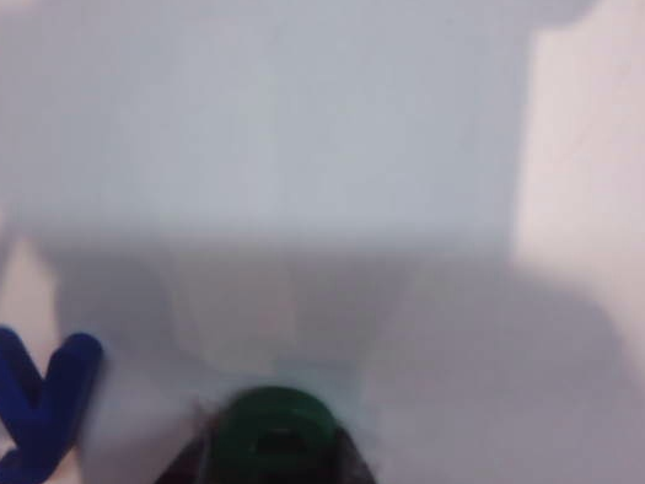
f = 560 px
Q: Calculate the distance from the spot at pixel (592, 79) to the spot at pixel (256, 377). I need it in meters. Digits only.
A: 0.074
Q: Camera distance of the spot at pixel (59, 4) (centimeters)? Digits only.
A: 8.3
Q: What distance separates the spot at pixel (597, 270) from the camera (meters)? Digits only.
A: 0.090
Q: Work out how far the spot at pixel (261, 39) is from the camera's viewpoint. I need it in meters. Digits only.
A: 0.082
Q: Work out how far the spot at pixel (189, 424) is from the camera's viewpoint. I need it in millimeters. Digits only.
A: 107
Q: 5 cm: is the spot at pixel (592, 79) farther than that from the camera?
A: yes
